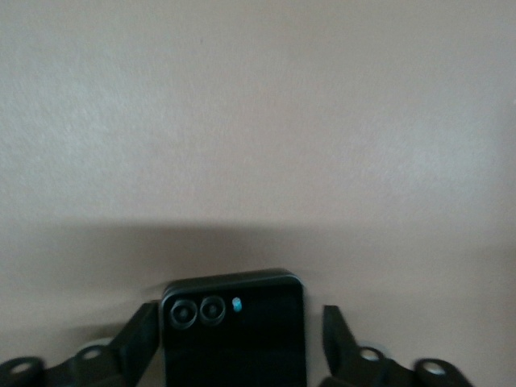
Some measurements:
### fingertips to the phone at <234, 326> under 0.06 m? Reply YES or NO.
YES

